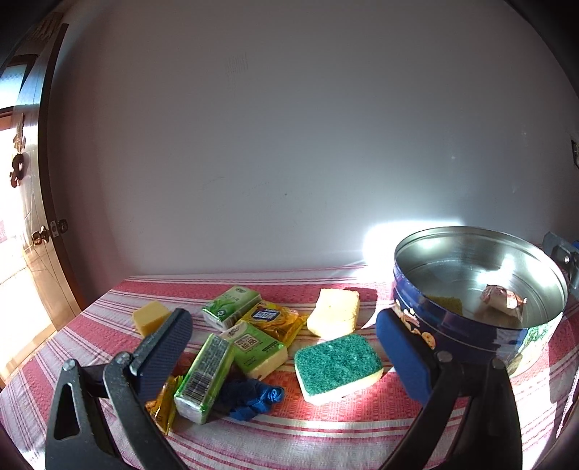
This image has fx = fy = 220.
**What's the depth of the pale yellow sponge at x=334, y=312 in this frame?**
Somewhere near 9.5 inches.

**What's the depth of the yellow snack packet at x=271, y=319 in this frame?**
Somewhere near 10.0 inches.

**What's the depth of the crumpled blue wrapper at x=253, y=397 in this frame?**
Somewhere near 5.8 inches.

